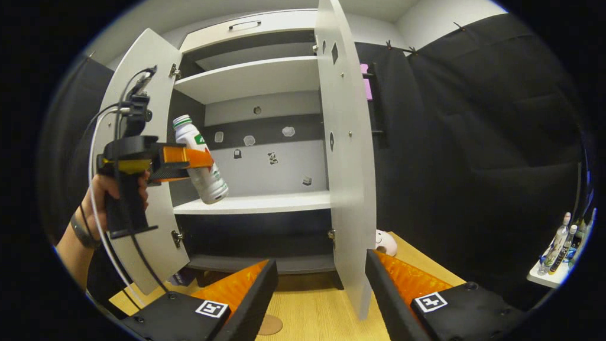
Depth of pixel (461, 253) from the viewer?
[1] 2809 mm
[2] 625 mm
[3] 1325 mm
[2]
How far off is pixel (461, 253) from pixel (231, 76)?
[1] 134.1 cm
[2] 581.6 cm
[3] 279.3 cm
[1]
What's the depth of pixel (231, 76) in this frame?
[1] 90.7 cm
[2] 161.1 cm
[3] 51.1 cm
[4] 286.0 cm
[3]
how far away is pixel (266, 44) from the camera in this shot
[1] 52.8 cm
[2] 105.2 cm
[1]
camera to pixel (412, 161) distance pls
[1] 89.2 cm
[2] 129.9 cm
[1]
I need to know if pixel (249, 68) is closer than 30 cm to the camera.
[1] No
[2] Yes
[1]
